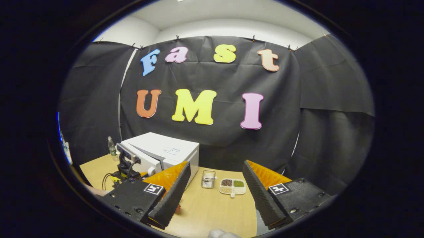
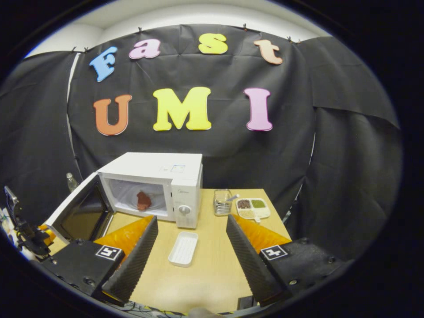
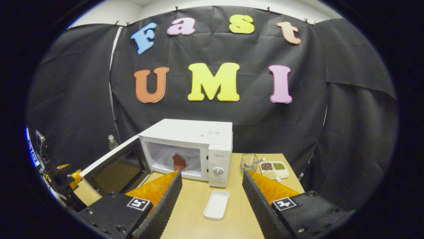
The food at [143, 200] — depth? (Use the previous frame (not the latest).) About 0.587 metres.
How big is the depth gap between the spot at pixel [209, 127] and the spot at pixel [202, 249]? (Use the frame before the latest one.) About 0.418 metres.
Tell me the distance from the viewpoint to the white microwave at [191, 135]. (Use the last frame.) About 0.531 metres.
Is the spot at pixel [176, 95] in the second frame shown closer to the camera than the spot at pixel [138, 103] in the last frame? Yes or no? Yes.
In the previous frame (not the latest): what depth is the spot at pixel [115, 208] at About 0.503 metres.
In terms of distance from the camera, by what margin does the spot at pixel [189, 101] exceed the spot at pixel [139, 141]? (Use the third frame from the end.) About 0.311 metres.
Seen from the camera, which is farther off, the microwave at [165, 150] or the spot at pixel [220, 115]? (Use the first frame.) The spot at pixel [220, 115].
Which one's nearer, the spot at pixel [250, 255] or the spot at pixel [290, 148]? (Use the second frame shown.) The spot at pixel [250, 255].
